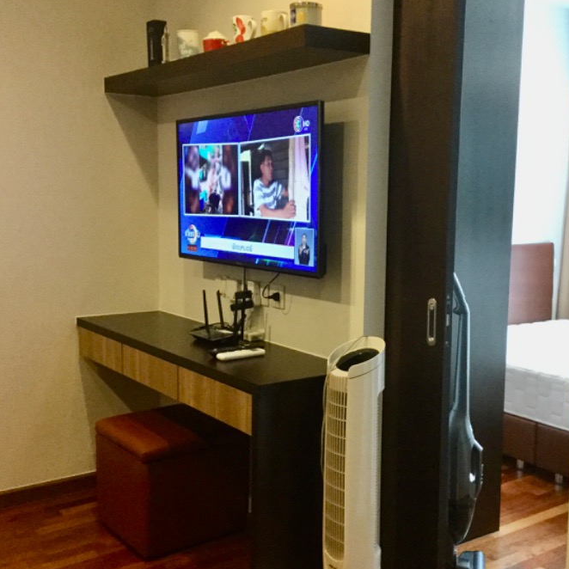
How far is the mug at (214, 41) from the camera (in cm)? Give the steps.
Opposite edges: (202, 48), (228, 42)
Actual size ≈ 9.9 cm
Apparent size = √((228 - 202)² + (48 - 42)²) = 27 px
Focal length ≈ 770 px
Distance = focal length × actual size / apparent size = 770 × 9.9 / 27 = 282.3 cm
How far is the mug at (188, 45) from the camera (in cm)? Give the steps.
Opposite edges: (188, 29), (188, 57)
Actual size ≈ 10.7 cm
Apparent size = 57 - 29 = 28 px
Distance = focal length × actual size / apparent size = 770 × 10.7 / 28 = 294.2 cm
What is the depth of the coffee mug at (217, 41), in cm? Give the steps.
Opposite edges: (202, 42), (229, 42)
Actual size ≈ 9.7 cm
Apparent size = 229 - 202 = 27 px
Distance = focal length × actual size / apparent size = 770 × 9.7 / 27 = 276.6 cm
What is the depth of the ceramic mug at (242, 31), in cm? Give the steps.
Opposite edges: (241, 15), (241, 42)
Actual size ≈ 9.3 cm
Apparent size = 42 - 15 = 27 px
Distance = focal length × actual size / apparent size = 770 × 9.3 / 27 = 265.2 cm
